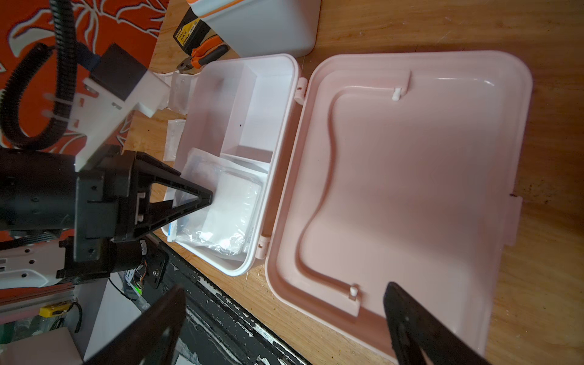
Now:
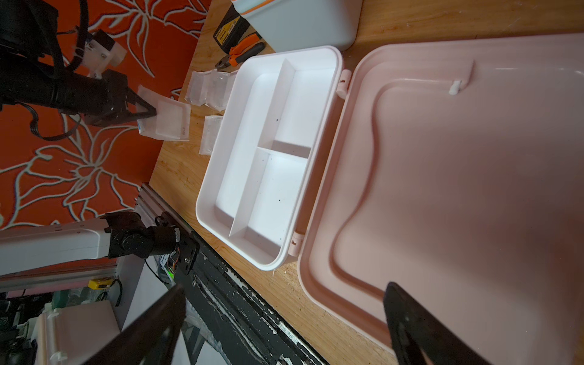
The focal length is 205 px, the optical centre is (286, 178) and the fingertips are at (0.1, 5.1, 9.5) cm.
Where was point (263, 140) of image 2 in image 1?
[227, 146]
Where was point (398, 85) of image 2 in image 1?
[349, 92]
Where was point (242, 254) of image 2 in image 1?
[211, 262]
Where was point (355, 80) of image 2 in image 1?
[311, 87]
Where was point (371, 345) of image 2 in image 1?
[341, 335]
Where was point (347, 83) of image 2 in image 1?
[303, 90]
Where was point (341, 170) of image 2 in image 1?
[303, 172]
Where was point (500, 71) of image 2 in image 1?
[432, 81]
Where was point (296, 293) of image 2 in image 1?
[270, 294]
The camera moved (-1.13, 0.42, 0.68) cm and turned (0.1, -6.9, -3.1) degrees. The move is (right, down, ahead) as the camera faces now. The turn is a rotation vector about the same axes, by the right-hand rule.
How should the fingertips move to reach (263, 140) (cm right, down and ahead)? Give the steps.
Match in image 1: (227, 146)
Lens distortion: small
Corrected for the turn = (227, 146) rotated by (-0.1, 6.9, 3.1) degrees = (255, 145)
Parallax in x = 255 − 263 = -8 px, too small to triangulate
Estimated depth ≈ 25.3 cm
Right of the camera ≈ -2.8 cm
Down from the camera ≈ -4.3 cm
Offset = (right, down, depth) − fingertips = (-2.8, -4.3, 25.3) − (0.1, 5.1, 9.5) = (-2.9, -9.4, 15.8) cm
Between the fingers? no
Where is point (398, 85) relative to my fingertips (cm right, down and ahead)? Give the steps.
Match in image 1: (349, 92)
Lens distortion: small
Corrected for the turn = (349, 92) rotated by (-0.1, 6.9, 3.1) degrees = (382, 93)
Parallax in x = 382 − 398 = -16 px
Pixels from centre = 382 − 286 = 96 px
Depth = (focal length × move right − pixels from centre × move ahead) ÷ parallax = (205 × (-1.13) − 96 × 0.68) ÷ (-16) = (-231.65 − 65.28) ÷ (-16) = -296.93 ÷ (-16) = 18.6 cm
Right of the camera ≈ 10.2 cm
Down from the camera ≈ -7.9 cm
Offset = (right, down, depth) − fingertips = (10.2, -7.9, 18.6) − (0.1, 5.1, 9.5) = (10.1, -13.0, 9.1) cm
Between the fingers? no
